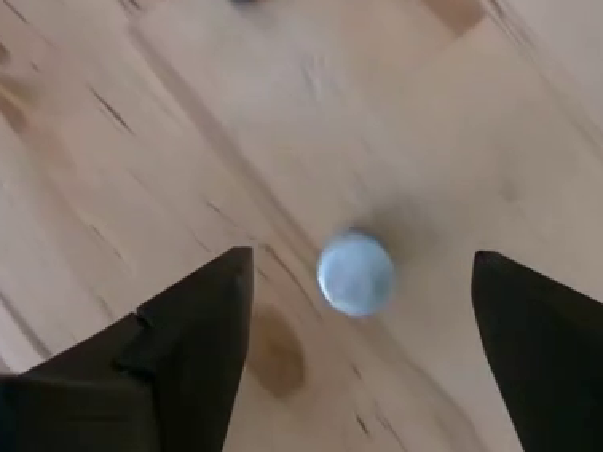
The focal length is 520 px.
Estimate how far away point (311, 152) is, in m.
0.15
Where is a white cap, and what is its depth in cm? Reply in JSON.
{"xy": [356, 264], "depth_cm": 11.2}
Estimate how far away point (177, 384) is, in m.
0.06
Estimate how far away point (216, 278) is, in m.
0.09
